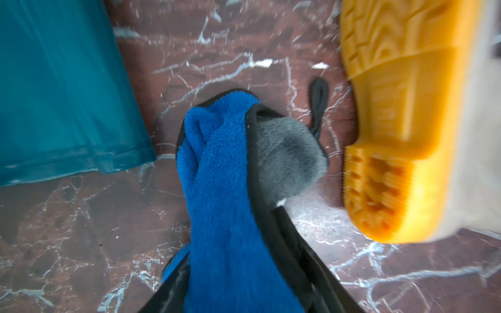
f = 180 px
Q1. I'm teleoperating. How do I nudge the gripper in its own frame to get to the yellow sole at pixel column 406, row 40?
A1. 96 millimeters to the right, 99 millimeters up and 63 millimeters forward

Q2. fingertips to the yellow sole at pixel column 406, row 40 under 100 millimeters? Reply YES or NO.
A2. NO

